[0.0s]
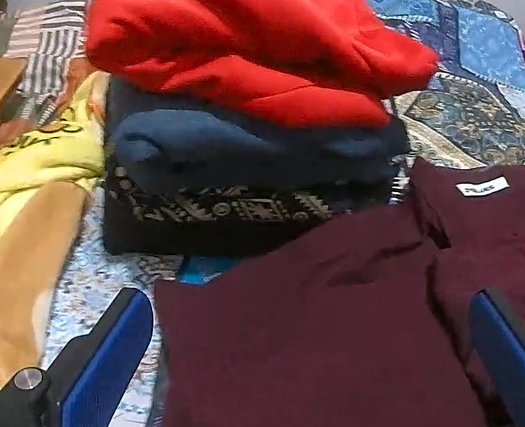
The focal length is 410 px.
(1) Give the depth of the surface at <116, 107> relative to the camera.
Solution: approximately 262 millimetres
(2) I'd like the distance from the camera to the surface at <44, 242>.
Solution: approximately 317 millimetres
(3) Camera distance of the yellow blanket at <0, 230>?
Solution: approximately 315 millimetres
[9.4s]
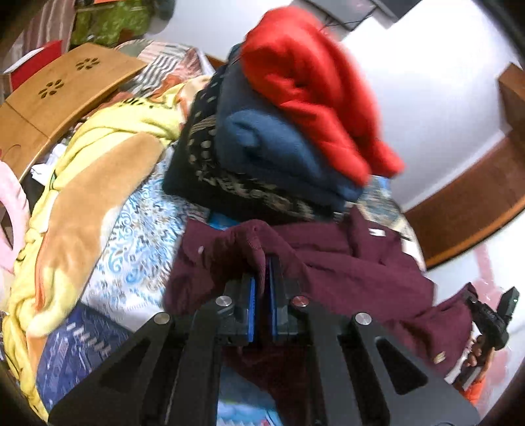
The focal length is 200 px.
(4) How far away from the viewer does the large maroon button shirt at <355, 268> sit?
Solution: approximately 260 millimetres
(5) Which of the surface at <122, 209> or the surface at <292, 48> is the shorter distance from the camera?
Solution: the surface at <292, 48>
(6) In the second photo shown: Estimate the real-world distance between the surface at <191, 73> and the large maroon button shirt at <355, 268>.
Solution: approximately 827 millimetres
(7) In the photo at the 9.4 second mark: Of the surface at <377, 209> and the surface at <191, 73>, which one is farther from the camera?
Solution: the surface at <191, 73>
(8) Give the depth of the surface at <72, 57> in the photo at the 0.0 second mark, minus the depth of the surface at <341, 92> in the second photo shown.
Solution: 638 millimetres
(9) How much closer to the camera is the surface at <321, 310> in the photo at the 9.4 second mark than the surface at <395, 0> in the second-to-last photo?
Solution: 628 millimetres
